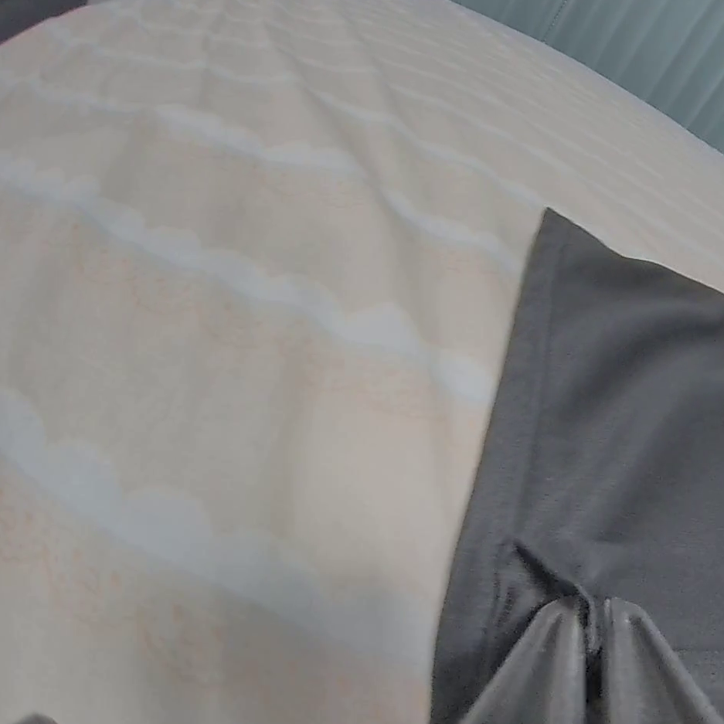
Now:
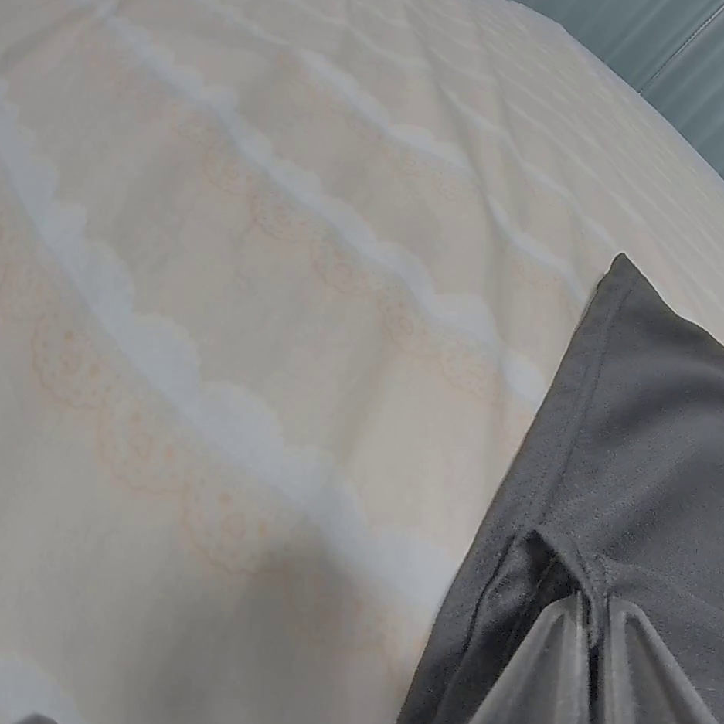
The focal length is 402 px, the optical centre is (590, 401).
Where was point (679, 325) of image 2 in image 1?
[631, 267]
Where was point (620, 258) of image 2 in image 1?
[548, 213]
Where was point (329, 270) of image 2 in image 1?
[223, 329]
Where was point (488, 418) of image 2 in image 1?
[432, 434]
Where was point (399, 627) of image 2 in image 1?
[389, 692]
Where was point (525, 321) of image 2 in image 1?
[454, 312]
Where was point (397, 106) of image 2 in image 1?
[269, 128]
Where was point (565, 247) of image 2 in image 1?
[486, 218]
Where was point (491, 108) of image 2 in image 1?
[376, 98]
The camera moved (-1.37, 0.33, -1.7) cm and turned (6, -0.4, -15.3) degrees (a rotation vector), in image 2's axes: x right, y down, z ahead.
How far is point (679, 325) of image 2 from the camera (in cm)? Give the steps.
Match in image 1: (631, 267)
Lens distortion: small
Corrected for the turn = (631, 267) rotated by (-6, 0.4, 15.3) degrees = (660, 327)
Shift in x = 660 - 679 = -19 px
Pixels from centre = 660 - 590 = 70 px
Depth = (focal length * move right - pixels from centre * move ahead) / shift = (402 * (-1.37) - 70 * (-1.7)) / (-19) = (-550.74 - (-119)) / (-19) = -431.74 / (-19) = 22.7 cm
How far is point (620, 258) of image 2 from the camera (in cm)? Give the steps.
Match in image 1: (548, 213)
Lens distortion: too large to triangulate
Estimated depth ≈ 22.1 cm
